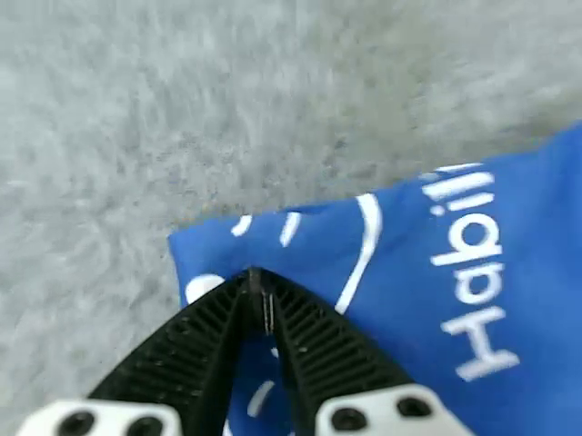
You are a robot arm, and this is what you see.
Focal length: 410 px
Operator: 5.3 centimeters: is the spot at (450,217) farther than that from the camera?
Robot: Yes
Operator: Distance between the spot at (216,254) and the spot at (450,217) please
Robot: Around 7.1 centimeters
Operator: How far into the scene is the spot at (346,344), counting from the camera?
Robot: Around 9.4 centimeters
